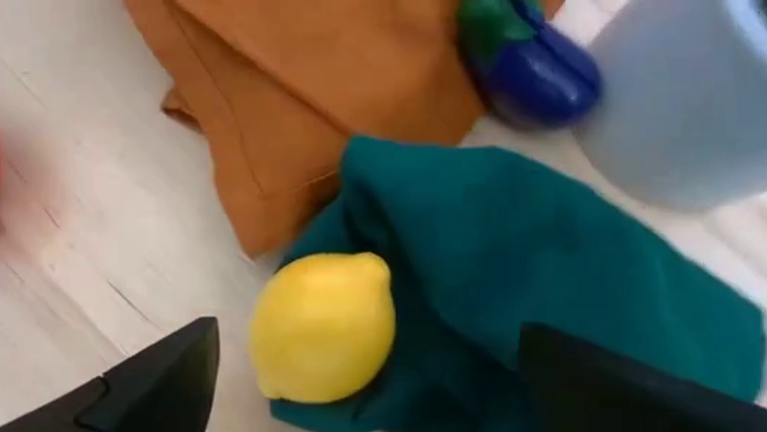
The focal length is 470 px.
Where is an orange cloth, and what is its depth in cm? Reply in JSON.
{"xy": [307, 72], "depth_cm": 15.6}
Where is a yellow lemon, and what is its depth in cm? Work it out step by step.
Pixel: (323, 321)
Edge pixels: (322, 253), (322, 402)
Apparent size = 402 - 253 = 149 px
Physical size ≈ 4.5 cm
Depth = focal length * physical size / apparent size = 470 * 4.5 / 149 = 14.2 cm
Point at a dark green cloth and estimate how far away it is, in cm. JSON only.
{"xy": [512, 251], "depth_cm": 13.0}
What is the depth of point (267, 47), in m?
0.154
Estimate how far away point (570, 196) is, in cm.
13.1
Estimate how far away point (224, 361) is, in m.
0.171
